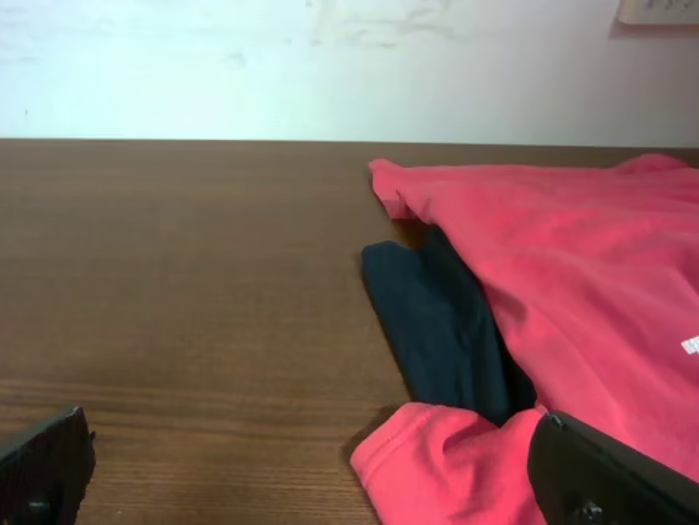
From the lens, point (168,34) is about 515 millimetres away.
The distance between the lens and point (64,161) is 523 millimetres.
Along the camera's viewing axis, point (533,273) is 340 millimetres out.
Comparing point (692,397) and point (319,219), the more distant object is point (319,219).
